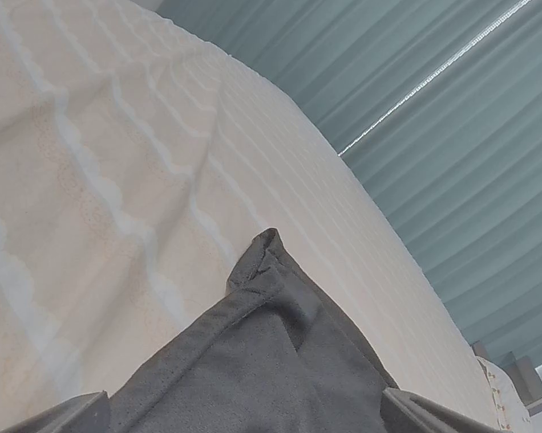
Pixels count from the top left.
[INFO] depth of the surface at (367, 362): 271mm
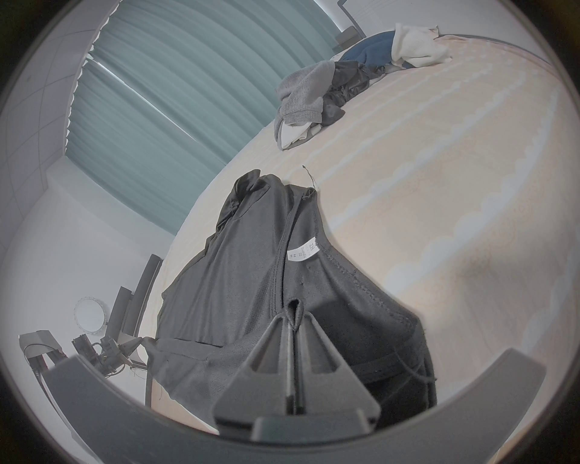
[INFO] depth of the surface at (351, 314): 90mm
